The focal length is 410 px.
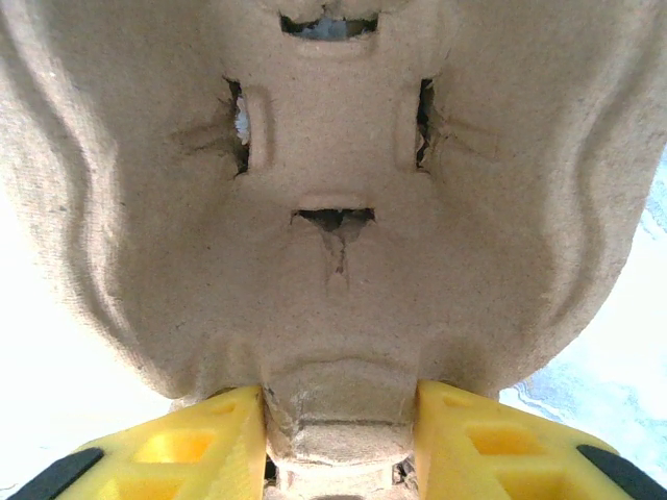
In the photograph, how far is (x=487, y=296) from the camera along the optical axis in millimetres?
88

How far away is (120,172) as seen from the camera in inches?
2.69

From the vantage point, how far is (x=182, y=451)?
0.072 m

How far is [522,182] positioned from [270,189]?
0.198 feet

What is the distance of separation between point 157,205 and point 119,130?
16 millimetres

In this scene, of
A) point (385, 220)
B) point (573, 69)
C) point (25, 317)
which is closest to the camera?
point (573, 69)

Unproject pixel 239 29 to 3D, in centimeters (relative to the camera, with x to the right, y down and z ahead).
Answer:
(-2.1, -4.9, 8.9)

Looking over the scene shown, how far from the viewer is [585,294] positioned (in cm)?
7.5

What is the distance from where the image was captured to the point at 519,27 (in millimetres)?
73

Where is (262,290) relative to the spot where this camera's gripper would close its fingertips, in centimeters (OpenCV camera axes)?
(-1.8, -2.6, 0.2)

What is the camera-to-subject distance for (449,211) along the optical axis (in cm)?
10.1

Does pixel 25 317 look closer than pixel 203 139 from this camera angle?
No

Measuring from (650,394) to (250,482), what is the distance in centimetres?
18.2

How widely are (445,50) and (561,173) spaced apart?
4.2 centimetres

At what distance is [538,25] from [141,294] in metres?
0.088

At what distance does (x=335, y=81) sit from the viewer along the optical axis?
0.317ft

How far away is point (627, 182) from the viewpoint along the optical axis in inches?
2.61

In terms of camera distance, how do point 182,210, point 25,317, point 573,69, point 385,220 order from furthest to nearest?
point 25,317, point 385,220, point 182,210, point 573,69

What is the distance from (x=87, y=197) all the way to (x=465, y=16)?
81 millimetres

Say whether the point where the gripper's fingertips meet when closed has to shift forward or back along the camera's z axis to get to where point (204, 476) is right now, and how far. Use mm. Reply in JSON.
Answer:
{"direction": "back", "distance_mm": 37}

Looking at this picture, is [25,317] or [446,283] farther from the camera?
[25,317]

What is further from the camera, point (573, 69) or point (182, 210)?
point (182, 210)

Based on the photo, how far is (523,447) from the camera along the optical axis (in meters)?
0.070

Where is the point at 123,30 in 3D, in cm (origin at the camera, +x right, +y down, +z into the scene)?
(-3.5, -3.7, 6.7)

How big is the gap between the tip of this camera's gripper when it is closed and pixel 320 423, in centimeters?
1.0

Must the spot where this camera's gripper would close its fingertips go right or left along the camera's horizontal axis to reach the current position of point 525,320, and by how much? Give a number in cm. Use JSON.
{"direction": "right", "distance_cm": 3.7}

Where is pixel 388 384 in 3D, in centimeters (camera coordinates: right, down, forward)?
(1.1, 2.7, 8.2)
